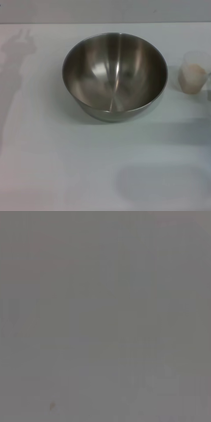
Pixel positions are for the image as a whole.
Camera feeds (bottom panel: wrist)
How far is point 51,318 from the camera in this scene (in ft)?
1.27

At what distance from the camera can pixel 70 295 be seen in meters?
0.38

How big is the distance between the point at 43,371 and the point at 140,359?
0.345 feet

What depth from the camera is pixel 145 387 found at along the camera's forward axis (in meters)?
0.40

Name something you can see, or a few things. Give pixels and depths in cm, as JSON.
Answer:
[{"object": "plain grey wall", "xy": [118, 303], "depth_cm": 37.9}]

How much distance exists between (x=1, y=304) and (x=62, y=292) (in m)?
0.06

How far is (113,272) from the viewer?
0.37 meters

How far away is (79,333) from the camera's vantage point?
388mm

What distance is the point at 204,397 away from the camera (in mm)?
393

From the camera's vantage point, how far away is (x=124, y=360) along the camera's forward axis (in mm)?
391

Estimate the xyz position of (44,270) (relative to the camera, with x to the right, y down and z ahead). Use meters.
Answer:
(-0.062, -0.046, 0.376)

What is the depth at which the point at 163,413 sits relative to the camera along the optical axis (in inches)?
15.72

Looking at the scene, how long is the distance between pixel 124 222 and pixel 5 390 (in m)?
0.22

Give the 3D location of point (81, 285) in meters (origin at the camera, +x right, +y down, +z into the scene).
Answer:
(-0.025, -0.032, 0.377)

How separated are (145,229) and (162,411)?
19.5 cm
